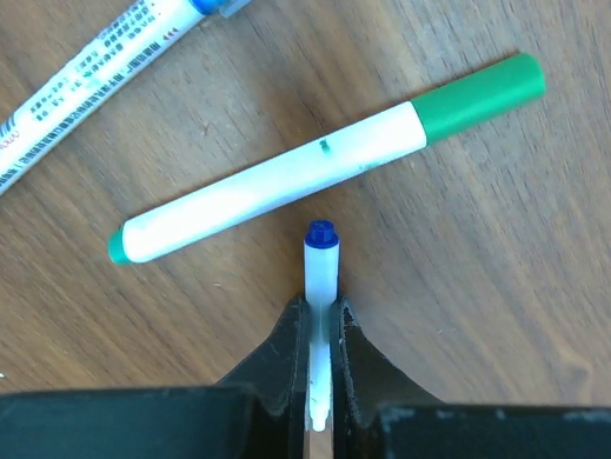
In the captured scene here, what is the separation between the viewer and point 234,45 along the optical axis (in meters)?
0.116

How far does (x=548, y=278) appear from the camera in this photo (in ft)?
0.466

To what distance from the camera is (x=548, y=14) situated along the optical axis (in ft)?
0.361

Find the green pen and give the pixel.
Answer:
(292, 185)

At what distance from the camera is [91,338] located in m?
0.158

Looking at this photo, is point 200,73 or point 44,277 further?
point 44,277

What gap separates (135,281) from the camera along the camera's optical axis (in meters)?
0.148

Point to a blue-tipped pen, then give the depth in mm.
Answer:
(319, 265), 130 mm

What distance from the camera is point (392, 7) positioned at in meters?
0.111

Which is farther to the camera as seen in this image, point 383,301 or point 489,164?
point 383,301

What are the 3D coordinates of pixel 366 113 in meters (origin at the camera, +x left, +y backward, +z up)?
(-0.016, -0.122, 0.030)

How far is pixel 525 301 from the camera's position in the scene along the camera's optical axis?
14.6 centimetres

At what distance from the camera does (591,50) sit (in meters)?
0.113

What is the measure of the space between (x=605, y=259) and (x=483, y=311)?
0.040 m

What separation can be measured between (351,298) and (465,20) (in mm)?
84

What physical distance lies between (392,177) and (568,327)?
0.271ft

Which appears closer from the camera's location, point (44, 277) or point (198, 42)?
point (198, 42)

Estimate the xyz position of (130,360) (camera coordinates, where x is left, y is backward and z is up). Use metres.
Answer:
(0.061, -0.162, -0.046)

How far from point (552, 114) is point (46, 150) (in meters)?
0.132
